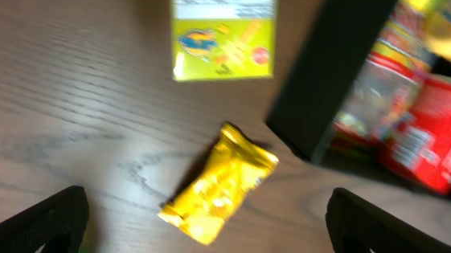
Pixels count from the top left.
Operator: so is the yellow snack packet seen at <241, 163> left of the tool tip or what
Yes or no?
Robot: No.
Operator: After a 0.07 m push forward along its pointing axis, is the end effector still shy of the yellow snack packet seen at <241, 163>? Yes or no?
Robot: Yes.
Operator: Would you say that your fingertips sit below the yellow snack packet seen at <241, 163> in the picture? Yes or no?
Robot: Yes.
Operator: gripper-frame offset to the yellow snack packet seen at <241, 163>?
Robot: 0.034 m to the right, then 0.084 m down, then 0.130 m forward.
